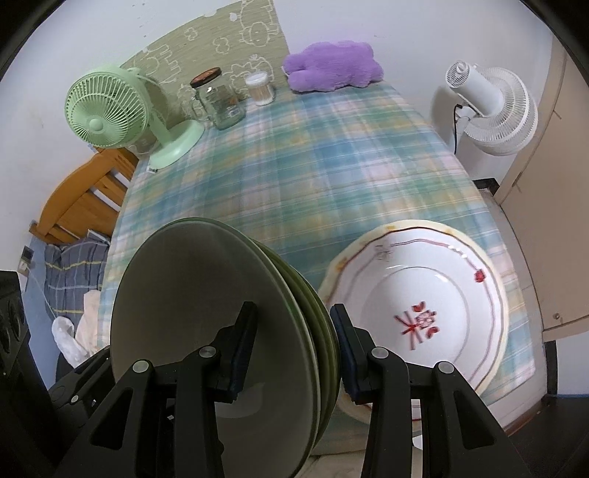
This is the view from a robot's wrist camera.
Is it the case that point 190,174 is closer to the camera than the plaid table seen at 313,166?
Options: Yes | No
No
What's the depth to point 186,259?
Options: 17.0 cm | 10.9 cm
10.9 cm
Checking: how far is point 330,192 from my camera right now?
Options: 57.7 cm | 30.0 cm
30.0 cm
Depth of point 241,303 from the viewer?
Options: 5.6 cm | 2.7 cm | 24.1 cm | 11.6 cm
11.6 cm
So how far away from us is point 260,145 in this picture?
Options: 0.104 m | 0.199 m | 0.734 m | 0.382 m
0.382 m
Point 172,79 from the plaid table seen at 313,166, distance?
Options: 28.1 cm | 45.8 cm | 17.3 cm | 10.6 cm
45.8 cm
